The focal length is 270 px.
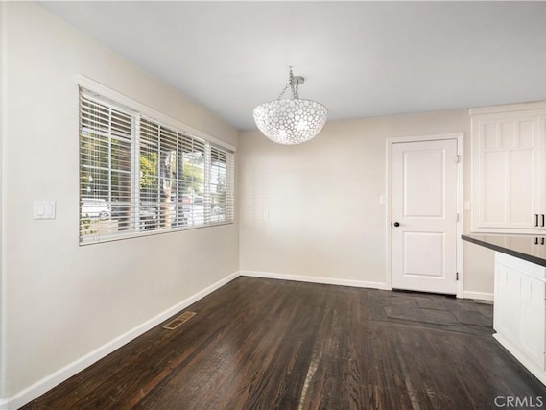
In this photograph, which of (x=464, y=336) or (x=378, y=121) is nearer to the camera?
(x=464, y=336)

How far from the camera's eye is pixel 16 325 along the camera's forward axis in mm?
1565

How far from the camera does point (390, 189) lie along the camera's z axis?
12.4 feet

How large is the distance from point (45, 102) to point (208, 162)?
1.99 meters

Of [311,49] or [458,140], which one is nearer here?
[311,49]

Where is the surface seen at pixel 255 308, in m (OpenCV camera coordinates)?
(-0.20, 1.18, 3.08)

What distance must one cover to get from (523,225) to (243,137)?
3894 millimetres

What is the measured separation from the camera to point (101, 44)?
2.05 metres

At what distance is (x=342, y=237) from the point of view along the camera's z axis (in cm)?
397

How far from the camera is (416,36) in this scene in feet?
6.46

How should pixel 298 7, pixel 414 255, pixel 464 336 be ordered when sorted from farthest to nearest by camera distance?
pixel 414 255 → pixel 464 336 → pixel 298 7

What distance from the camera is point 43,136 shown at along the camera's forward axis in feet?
5.56

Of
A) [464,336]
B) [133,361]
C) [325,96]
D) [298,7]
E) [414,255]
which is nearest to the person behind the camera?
[298,7]

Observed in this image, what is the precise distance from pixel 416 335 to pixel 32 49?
3.62 metres

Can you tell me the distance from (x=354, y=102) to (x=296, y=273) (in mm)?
2534

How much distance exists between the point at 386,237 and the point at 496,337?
1.59 metres

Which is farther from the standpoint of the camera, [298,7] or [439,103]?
[439,103]

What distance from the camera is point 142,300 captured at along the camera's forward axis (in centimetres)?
247

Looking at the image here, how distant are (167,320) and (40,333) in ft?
3.89

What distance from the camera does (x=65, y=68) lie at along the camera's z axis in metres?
1.82

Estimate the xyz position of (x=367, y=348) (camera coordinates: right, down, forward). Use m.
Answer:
(0.79, 1.19, 2.28)

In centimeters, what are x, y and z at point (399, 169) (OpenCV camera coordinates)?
(173, -49, 375)

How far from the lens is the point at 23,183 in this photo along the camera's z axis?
1.59 meters
